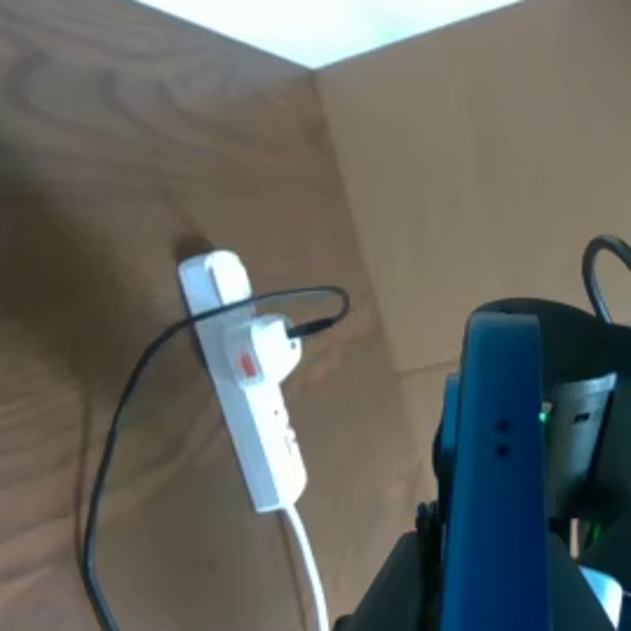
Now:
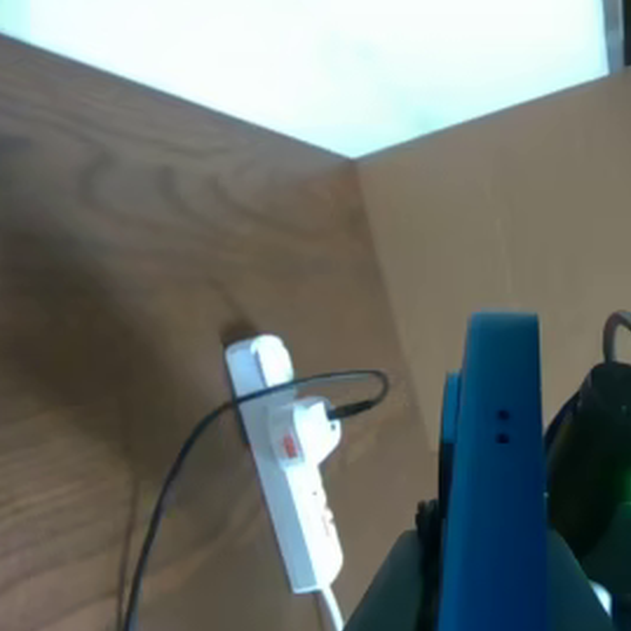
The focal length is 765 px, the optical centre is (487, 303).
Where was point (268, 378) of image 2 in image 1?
[224, 296]
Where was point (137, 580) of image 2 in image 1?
[94, 500]
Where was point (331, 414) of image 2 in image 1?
[291, 332]
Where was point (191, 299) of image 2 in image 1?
[139, 212]
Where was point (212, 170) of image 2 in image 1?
[158, 74]
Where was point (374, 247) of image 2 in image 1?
[336, 162]
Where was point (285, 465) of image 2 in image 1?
[243, 384]
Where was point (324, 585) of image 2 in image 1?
[288, 504]
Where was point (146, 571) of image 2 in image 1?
[99, 491]
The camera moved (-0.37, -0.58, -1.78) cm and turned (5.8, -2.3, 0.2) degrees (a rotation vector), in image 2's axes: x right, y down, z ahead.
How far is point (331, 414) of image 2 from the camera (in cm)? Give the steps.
Match in image 1: (291, 332)
Lens distortion: small
Without the rotation = (291, 332) rotated by (-5.8, 2.3, -0.2) degrees = (322, 410)
Shift in x = 322 - 331 = -9 px, too small to triangulate
Depth: about 61.2 cm
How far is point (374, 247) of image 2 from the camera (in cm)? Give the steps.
Match in image 1: (336, 162)
Lens distortion: small
Without the rotation = (336, 162) rotated by (-5.8, 2.3, -0.2) degrees = (369, 242)
Shift in x = 369 - 374 = -5 px, too small to triangulate
Depth: about 102.2 cm
